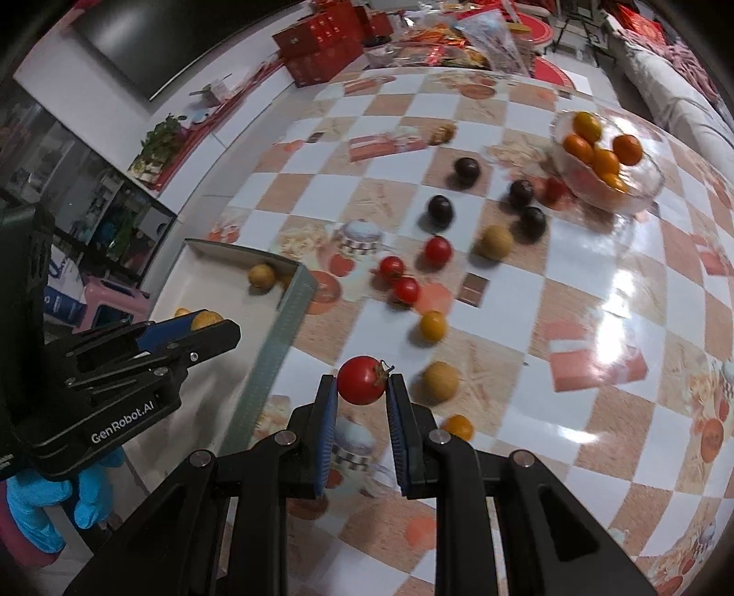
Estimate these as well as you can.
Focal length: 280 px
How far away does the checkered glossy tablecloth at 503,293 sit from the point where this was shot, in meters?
Close to 0.19 m.
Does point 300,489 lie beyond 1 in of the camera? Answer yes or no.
yes
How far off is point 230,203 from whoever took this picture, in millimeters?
Point 230,203 sits about 355 mm away.
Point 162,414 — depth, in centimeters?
Around 9 cm.
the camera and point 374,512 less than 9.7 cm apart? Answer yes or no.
no
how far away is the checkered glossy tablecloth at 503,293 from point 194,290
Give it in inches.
Approximately 13 in.
